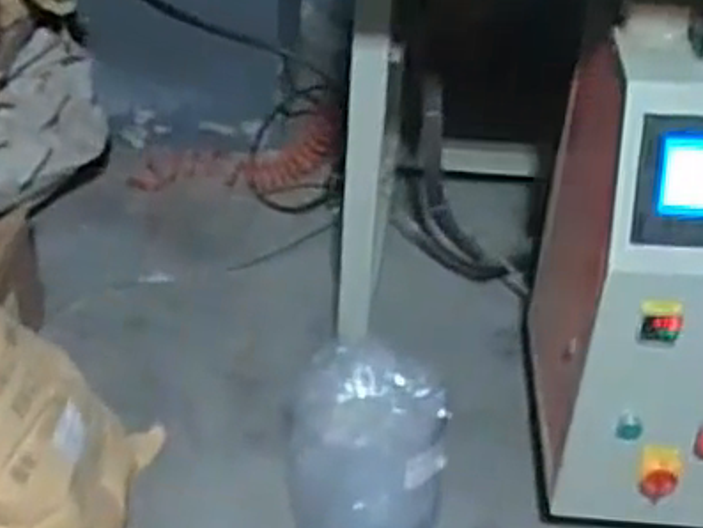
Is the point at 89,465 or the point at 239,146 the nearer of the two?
the point at 89,465

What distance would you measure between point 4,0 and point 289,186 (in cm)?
73.0

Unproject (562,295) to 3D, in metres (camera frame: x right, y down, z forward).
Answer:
(0.291, 0.044, 1.537)

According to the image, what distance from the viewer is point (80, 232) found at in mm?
2237

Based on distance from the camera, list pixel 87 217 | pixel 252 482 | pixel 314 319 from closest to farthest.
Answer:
pixel 252 482 → pixel 314 319 → pixel 87 217

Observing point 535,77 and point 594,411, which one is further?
point 535,77

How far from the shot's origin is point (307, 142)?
235.4 centimetres

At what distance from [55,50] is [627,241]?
4.026 ft

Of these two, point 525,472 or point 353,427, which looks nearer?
point 353,427

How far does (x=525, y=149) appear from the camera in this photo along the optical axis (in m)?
2.074

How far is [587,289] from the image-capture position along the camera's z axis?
1.418 metres

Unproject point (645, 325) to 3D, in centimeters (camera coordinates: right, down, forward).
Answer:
(34.5, 7.3, 131.6)

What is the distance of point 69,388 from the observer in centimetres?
150.1

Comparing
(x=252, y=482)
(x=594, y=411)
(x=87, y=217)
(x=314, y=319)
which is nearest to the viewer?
(x=594, y=411)

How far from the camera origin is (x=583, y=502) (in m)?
1.476

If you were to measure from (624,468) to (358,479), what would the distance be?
35.1 centimetres

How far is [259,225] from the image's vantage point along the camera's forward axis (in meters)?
2.313

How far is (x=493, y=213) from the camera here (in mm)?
2092

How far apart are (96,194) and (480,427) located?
98.7 cm

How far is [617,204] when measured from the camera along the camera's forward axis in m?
1.257

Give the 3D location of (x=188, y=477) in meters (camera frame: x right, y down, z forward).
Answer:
(-0.259, 0.340, 1.668)

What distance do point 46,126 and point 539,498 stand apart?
112.7 centimetres

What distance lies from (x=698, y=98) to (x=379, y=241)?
90.7cm
